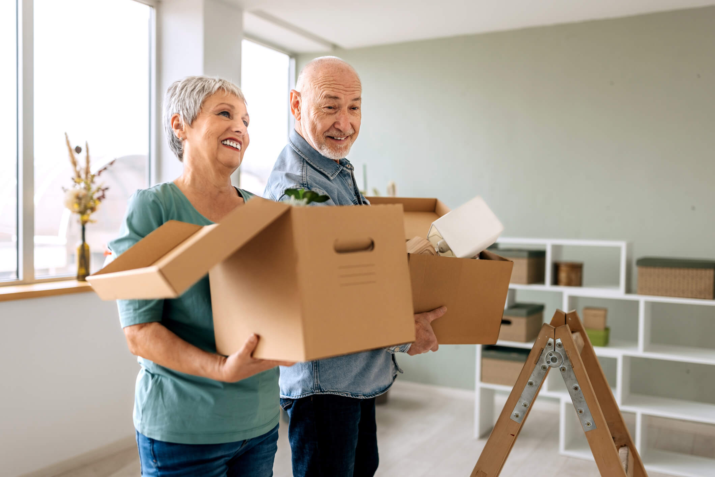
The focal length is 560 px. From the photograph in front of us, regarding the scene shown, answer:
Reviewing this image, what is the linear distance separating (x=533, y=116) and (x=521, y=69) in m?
0.33

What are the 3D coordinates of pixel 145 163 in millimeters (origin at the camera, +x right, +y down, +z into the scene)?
(-1270, -447, 3381)

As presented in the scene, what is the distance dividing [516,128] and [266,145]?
179cm

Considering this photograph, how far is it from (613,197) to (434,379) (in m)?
1.75

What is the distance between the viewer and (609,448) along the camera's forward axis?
154cm

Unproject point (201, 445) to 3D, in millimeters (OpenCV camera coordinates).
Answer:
(-292, 388, 1057)

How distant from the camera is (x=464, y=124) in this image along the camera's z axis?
4.01 m

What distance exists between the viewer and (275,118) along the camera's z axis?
432 cm

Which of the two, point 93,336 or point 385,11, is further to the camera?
point 385,11

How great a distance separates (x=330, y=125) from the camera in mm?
1419

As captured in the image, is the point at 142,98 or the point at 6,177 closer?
the point at 6,177

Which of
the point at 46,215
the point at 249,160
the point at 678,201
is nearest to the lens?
the point at 46,215

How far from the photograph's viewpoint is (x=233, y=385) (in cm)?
109

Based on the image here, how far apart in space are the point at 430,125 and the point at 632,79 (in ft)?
4.40

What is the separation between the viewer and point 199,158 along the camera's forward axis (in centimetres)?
116

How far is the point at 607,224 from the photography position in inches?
142

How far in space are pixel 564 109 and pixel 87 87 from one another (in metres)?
2.90

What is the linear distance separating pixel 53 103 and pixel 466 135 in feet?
8.48

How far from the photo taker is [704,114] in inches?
132

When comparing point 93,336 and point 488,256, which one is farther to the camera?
point 93,336

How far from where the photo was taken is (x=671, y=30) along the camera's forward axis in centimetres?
339

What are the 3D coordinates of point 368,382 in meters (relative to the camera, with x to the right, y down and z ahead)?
(0.03, 0.34, 1.34)

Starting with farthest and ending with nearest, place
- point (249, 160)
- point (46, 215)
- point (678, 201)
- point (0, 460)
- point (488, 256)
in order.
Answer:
point (249, 160), point (678, 201), point (46, 215), point (0, 460), point (488, 256)
